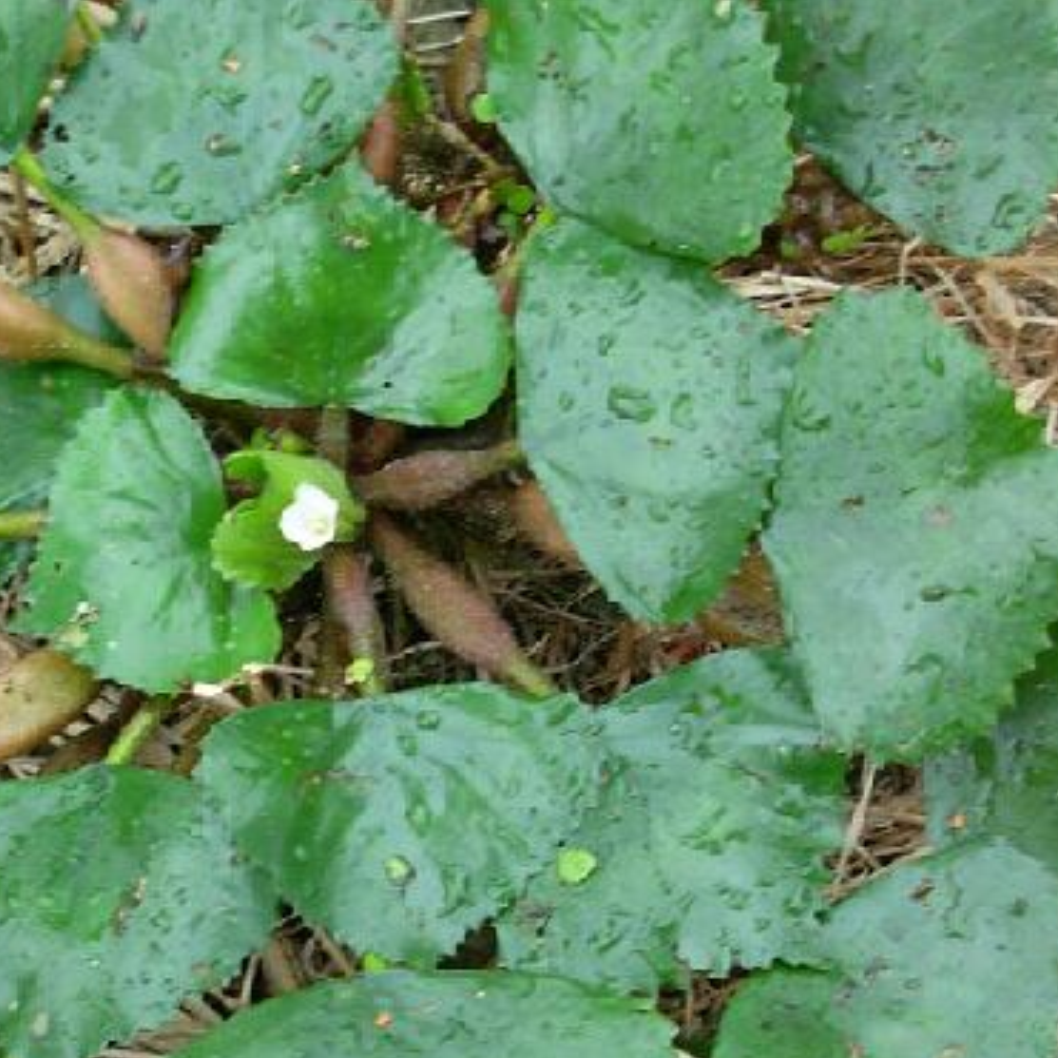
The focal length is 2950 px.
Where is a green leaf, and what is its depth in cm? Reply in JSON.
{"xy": [919, 531], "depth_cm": 40.0}
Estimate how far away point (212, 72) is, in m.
0.416
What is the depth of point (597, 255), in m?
0.408
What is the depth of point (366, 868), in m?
0.396
